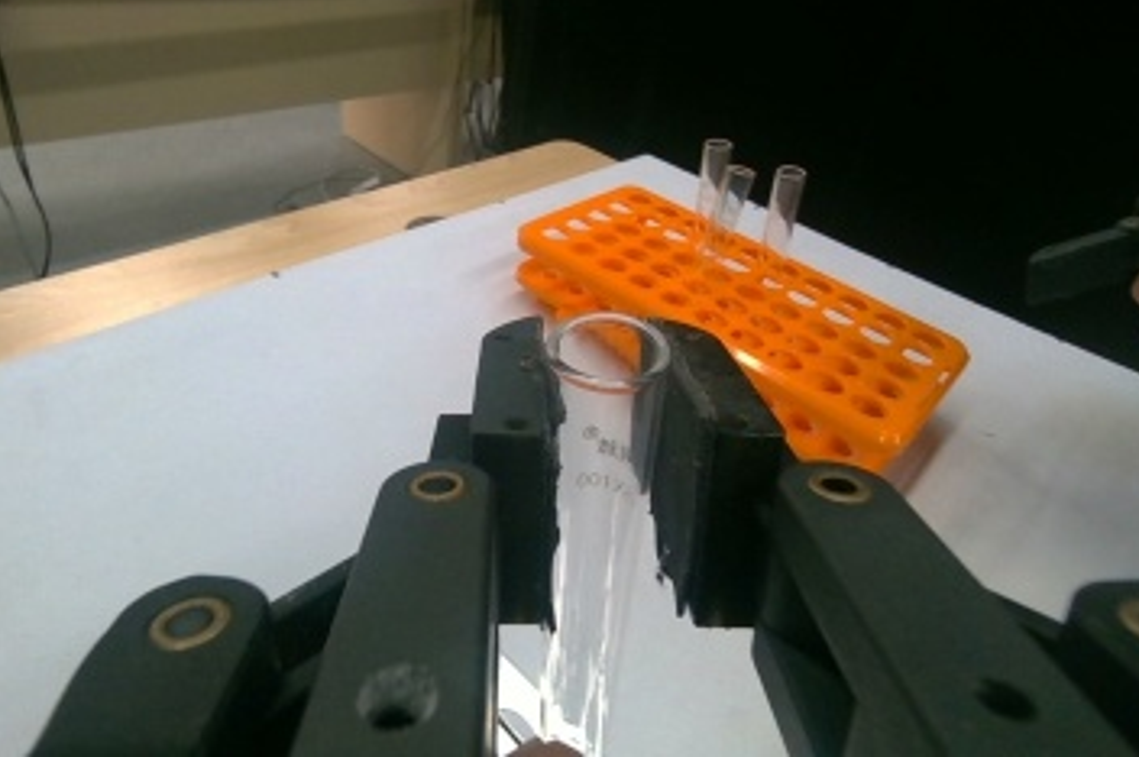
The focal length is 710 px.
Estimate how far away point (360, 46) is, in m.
1.651
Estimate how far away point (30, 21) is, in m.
1.215
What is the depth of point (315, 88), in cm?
164.0
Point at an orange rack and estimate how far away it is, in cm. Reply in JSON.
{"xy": [849, 367], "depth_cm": 36.2}
